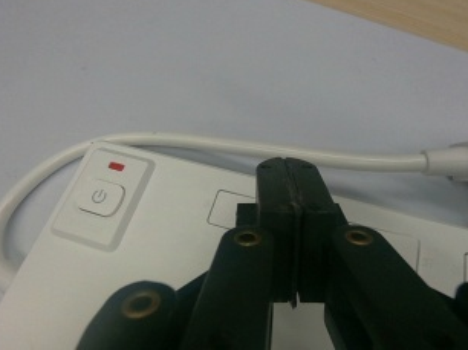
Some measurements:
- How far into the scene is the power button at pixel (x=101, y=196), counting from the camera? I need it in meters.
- 0.129 meters
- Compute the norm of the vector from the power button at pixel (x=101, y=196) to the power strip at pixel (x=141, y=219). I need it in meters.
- 0.019 meters
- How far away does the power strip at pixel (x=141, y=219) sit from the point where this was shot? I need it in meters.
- 0.125 meters
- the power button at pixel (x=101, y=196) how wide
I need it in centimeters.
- 1.2 centimeters
